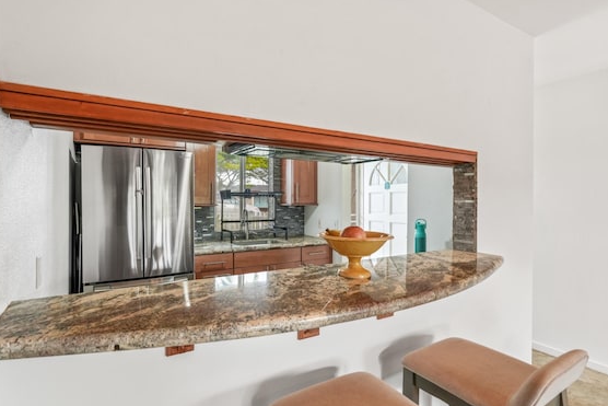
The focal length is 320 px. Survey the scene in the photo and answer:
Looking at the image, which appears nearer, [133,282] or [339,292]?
[339,292]

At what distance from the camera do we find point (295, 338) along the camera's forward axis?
1235 millimetres

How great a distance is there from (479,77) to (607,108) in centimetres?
168

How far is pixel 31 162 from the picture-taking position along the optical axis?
40.3 inches

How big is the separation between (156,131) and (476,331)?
1986mm

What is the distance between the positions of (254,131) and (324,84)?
380 millimetres

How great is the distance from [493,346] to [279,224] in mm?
2900

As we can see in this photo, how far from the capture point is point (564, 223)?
9.72 ft

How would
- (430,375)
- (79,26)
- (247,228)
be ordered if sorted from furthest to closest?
(247,228) > (430,375) > (79,26)

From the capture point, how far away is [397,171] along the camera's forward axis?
11.6ft

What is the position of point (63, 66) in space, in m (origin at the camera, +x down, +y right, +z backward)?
(-0.37, -0.65, -0.84)

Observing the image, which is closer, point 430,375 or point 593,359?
point 430,375

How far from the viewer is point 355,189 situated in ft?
13.3

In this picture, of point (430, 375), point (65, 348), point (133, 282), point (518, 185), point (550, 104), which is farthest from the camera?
point (550, 104)

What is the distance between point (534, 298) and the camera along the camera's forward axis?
3.16 meters

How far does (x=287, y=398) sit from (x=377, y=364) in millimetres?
596

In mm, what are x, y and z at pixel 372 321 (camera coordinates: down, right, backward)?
(535, 306, -1430)

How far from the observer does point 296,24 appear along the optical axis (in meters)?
1.23

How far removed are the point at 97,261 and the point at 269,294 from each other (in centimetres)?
205

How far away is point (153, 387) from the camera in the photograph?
0.98m

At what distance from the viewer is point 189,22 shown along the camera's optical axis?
3.33ft

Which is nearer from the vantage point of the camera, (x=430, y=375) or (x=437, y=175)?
(x=430, y=375)

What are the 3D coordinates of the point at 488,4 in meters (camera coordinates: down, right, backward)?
(-1.10, 1.02, -1.85)
